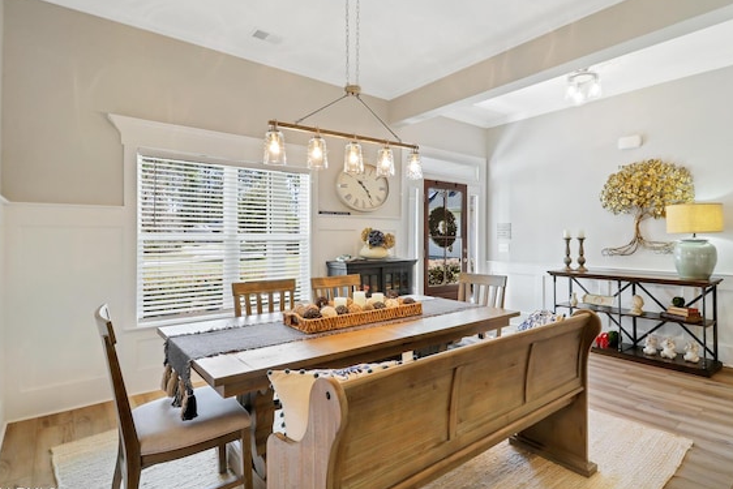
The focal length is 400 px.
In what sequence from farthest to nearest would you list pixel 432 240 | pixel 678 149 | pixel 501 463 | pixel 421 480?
1. pixel 432 240
2. pixel 678 149
3. pixel 501 463
4. pixel 421 480

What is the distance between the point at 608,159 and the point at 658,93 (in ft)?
2.68

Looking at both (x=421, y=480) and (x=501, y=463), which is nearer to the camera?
(x=421, y=480)

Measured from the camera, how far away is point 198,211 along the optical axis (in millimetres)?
3612

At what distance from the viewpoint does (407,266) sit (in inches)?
178

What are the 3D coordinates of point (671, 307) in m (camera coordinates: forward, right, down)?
(4.01, 3.05, 0.63)

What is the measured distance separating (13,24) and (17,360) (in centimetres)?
234

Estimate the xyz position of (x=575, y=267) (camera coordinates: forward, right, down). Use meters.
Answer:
(5.03, 2.63, 0.29)

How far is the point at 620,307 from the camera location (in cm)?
421

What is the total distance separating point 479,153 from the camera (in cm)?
600

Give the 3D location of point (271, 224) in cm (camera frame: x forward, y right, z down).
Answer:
(405, -94, -20)

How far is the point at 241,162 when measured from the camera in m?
3.81

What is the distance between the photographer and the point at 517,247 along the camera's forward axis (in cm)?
575

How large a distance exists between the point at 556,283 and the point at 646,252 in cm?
107

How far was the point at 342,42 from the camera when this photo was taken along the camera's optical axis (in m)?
3.58

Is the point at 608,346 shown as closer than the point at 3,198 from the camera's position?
No

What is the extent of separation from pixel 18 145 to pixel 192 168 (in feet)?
3.78

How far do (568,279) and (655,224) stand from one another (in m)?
1.15

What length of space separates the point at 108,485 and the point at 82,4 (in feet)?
10.7

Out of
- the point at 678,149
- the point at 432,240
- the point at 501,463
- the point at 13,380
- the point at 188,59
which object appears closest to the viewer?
the point at 501,463

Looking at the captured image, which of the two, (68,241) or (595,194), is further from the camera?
(595,194)

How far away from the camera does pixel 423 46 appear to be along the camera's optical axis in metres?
3.63

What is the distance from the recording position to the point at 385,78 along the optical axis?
439 centimetres
